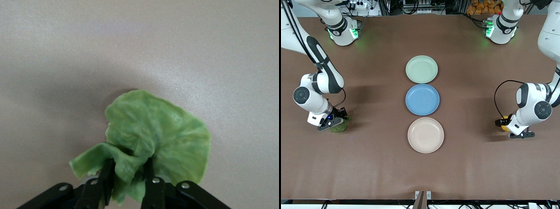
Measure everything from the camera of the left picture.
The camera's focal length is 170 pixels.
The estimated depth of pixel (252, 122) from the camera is 5.8 inches.
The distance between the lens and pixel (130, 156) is 5.2 inches.
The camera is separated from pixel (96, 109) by 5.9 inches.
